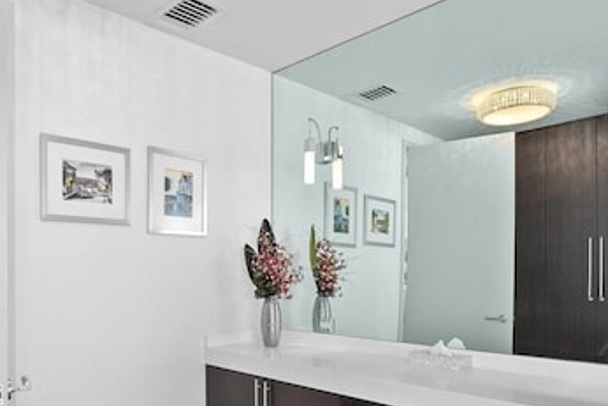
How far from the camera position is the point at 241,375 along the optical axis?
275 centimetres

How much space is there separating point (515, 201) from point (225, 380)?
1866 mm

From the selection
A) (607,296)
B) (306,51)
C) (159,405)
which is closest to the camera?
(607,296)

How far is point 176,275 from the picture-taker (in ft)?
9.39

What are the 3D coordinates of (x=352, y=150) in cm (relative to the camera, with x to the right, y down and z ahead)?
(28, -32, 327)

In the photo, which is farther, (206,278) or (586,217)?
(206,278)

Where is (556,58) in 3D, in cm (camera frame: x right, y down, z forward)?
(111, -63, 251)

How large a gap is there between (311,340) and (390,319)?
0.60 meters

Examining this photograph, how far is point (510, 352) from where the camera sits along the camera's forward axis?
246 centimetres

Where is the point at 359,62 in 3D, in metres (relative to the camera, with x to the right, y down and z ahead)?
(0.31, -0.86, 3.26)

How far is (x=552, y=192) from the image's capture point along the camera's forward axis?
8.09 ft

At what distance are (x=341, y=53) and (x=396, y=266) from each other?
140cm

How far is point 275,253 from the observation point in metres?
3.11

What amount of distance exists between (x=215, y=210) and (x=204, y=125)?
549mm

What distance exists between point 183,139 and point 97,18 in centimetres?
81

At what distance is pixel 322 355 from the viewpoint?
2812 mm

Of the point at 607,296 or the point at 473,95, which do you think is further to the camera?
the point at 473,95

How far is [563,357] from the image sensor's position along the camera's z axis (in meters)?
2.30

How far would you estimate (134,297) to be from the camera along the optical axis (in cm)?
262

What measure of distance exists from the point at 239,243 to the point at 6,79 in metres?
2.05

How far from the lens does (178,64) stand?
3.06m

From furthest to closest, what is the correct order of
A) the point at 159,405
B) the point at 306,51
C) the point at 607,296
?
the point at 306,51 > the point at 159,405 > the point at 607,296
